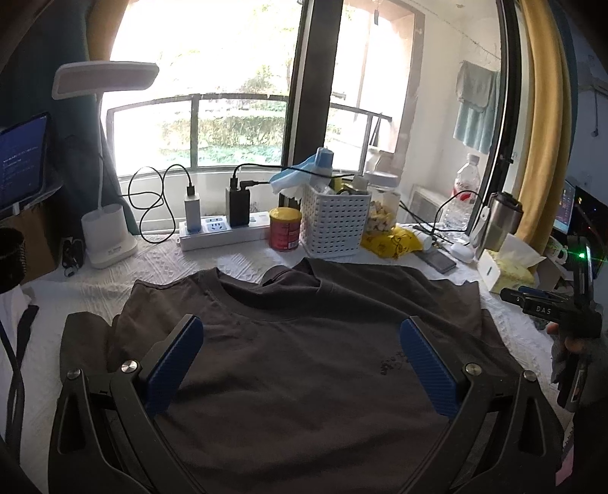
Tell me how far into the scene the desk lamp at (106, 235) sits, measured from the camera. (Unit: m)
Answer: Approx. 0.305 metres
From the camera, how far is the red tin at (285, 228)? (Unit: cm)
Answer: Approx. 38.4 centimetres
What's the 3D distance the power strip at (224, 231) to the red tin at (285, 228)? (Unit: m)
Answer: Approx. 0.108 metres
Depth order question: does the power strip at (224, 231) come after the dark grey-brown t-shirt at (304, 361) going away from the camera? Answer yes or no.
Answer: Yes
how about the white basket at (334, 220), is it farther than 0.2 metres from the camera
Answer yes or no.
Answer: Yes
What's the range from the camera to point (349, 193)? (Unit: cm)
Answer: Approx. 35.6 centimetres
